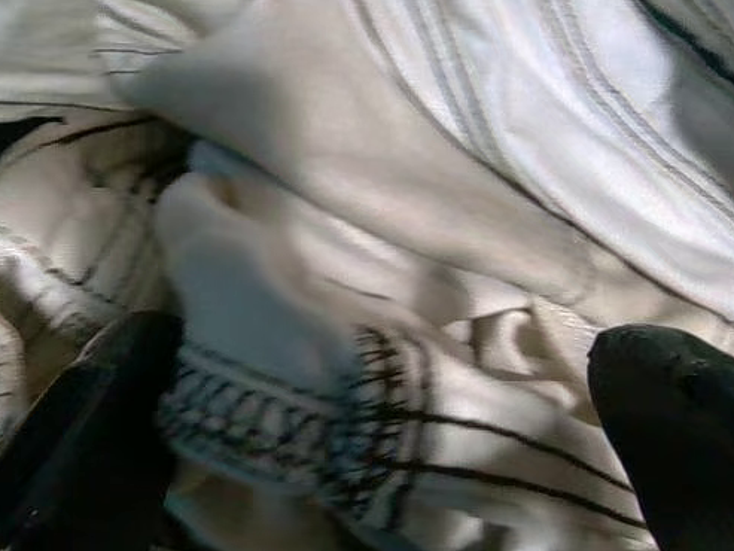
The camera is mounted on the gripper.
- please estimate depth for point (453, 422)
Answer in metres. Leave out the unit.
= 0.085
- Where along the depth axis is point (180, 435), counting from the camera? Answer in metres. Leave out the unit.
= 0.075
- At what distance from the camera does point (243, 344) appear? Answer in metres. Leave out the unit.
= 0.077
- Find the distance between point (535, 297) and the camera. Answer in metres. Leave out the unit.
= 0.138
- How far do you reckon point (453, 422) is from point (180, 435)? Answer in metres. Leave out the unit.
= 0.038
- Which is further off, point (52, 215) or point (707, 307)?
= point (707, 307)
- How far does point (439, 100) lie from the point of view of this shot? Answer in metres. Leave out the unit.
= 0.124
